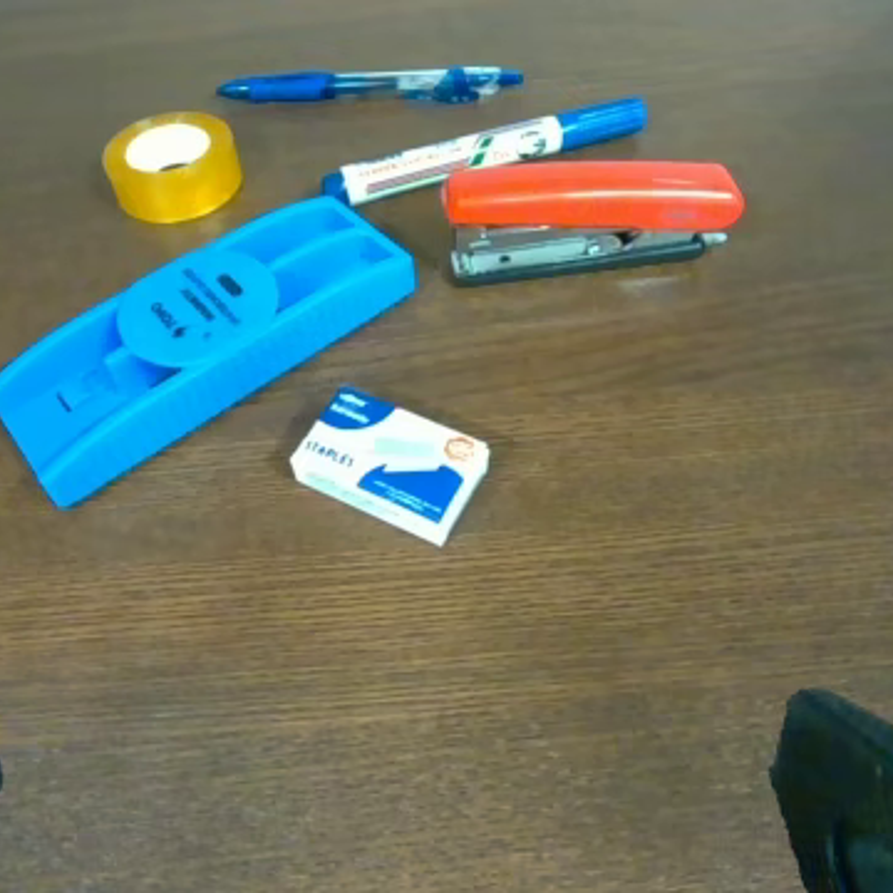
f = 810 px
Question: Which way, right or left, is the wrong direction to pan the camera to centre the red stapler?
Answer: left

Question: To set a block down between the yellow tape roll and the red stapler in the image, which side of the yellow tape roll should it go on, right or left?
Answer: right

Question: In a 1x2 grid whose cells are indexed by decreasing x, which cell contains the yellow tape roll, column 1 or column 0?
Answer: column 1

